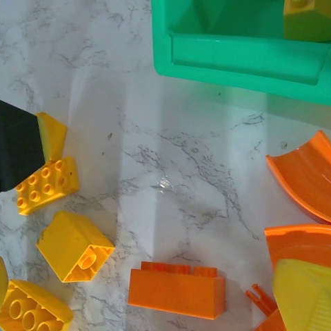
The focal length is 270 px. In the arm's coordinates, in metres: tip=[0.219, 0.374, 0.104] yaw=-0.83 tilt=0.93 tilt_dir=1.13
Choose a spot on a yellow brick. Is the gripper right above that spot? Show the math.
Yellow brick: pixel (75, 244)
Where the gripper would land: (190, 276)
Offset right in the picture ~ -0.077 m
Offset up in the picture ~ 0.021 m
Picture right, in the arm's axes = (cos(yaw), sin(yaw)) = (cos(-0.83), sin(-0.83)) = (0.675, -0.738)
Picture up, in the arm's axes = (-sin(yaw), cos(yaw)) = (0.738, 0.675)
Move = offset right * picture right + offset up * picture up = -0.077 * (0.675, -0.738) + 0.021 * (0.738, 0.675) = (-0.036, 0.071) m
Target = tip + move = (0.219, 0.374) + (-0.036, 0.071) = (0.183, 0.445) m
Length of the move = sqrt((-0.036)**2 + 0.071**2) = 0.080 m
Lined up (within 0.02 m)? 0.080 >= 0.02, so no
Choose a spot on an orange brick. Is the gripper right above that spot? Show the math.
Orange brick: pixel (176, 290)
Where the gripper would land: (190, 276)
Offset right in the picture ~ -0.008 m
Offset up in the picture ~ -0.006 m
Picture right, in the arm's axes = (cos(yaw), sin(yaw)) = (cos(-0.83), sin(-0.83)) = (0.675, -0.738)
Picture up, in the arm's axes = (-sin(yaw), cos(yaw)) = (0.738, 0.675)
Move = offset right * picture right + offset up * picture up = -0.008 * (0.675, -0.738) + (-0.006) * (0.738, 0.675) = (-0.010, 0.002) m
Target = tip + move = (0.219, 0.374) + (-0.010, 0.002) = (0.209, 0.376) m
Length of the move = sqrt((-0.010)**2 + 0.002**2) = 0.010 m
Lined up (within 0.02 m)? 0.010 < 0.02, so yes
